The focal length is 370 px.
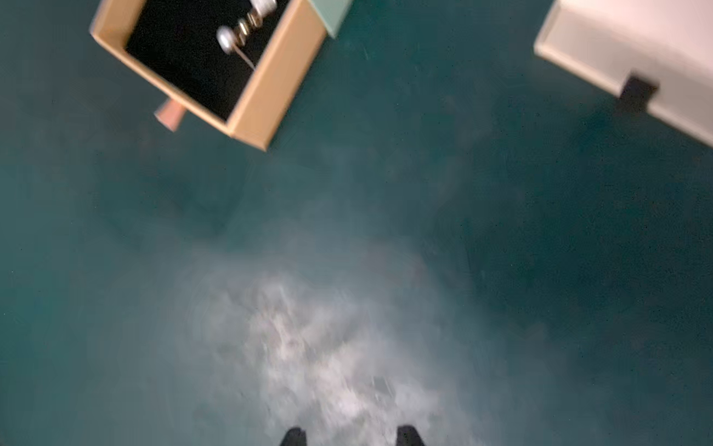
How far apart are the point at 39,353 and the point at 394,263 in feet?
0.778

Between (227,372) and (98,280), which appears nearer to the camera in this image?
(227,372)

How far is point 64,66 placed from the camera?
0.740 feet

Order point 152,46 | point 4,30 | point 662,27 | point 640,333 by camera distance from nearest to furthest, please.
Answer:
1. point 662,27
2. point 640,333
3. point 152,46
4. point 4,30

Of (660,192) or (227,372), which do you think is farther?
(227,372)

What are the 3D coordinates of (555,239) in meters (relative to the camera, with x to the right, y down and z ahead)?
(0.085, 0.007, 0.165)

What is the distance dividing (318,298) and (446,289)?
0.205ft

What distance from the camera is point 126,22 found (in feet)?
0.624

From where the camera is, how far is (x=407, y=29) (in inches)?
7.14

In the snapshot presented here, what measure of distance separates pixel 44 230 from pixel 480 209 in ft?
0.865

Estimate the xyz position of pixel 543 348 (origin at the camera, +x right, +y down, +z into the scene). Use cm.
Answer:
(8.1, 5.1, 16.4)

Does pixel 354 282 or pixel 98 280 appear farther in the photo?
pixel 98 280

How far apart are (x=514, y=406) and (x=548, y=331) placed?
0.035 metres

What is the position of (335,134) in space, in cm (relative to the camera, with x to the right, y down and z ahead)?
(-1.1, -4.1, 18.7)

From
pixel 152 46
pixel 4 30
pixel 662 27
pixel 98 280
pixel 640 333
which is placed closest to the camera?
pixel 662 27

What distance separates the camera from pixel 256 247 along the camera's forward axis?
194 millimetres

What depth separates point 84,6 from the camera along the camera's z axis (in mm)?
224

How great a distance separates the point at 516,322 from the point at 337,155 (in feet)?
0.362

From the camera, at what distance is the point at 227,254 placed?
0.648ft

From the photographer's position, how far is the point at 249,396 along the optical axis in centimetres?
19.2

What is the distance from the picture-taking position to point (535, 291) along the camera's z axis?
0.543ft

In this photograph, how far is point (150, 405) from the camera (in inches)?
8.06

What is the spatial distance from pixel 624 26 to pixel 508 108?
50mm
